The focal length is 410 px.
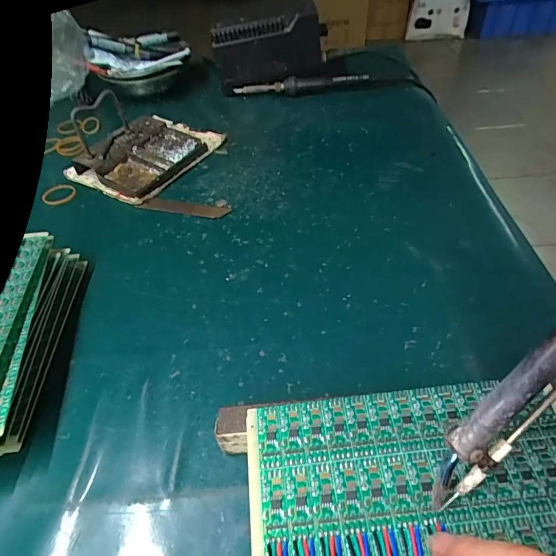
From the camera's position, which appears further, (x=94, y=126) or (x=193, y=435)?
(x=94, y=126)

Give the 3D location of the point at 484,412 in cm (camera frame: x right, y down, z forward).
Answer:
(8.7, 5.7, 17.3)

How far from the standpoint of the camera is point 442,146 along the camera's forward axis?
0.460 meters

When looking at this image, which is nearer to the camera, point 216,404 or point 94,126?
point 216,404

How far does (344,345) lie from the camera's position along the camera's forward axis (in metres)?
0.291

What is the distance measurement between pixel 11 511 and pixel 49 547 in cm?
3.4

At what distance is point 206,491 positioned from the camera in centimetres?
22.9

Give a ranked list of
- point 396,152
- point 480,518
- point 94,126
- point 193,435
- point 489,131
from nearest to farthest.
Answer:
point 480,518
point 193,435
point 396,152
point 94,126
point 489,131

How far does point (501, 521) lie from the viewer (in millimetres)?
184

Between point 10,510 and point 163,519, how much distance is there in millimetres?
90

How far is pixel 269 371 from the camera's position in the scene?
28.0cm

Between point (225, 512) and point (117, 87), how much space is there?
0.552 meters

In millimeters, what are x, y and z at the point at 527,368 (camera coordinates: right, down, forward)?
(104, 38, 173)

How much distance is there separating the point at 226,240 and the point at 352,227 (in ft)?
0.377

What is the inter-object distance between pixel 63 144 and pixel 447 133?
1.524 ft

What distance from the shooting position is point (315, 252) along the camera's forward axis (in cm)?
35.8

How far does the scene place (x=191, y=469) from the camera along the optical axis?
0.785 feet

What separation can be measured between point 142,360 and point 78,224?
0.610ft

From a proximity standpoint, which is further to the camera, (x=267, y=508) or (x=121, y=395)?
(x=121, y=395)

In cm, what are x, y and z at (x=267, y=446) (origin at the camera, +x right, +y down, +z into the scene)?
(-0.5, 8.8, 21.4)

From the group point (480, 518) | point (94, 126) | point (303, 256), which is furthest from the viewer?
point (94, 126)

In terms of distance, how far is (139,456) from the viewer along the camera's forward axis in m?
0.246

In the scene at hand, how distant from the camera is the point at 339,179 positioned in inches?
16.96
